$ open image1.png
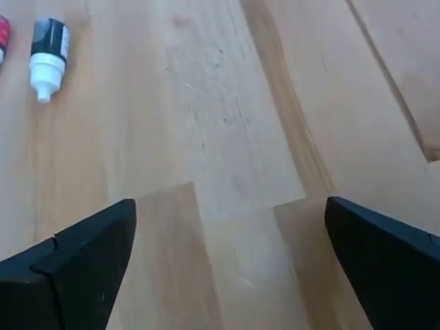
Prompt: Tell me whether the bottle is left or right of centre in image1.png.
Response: Left.

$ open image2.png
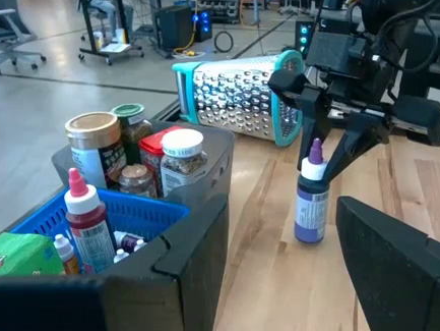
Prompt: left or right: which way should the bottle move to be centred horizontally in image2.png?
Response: Right.

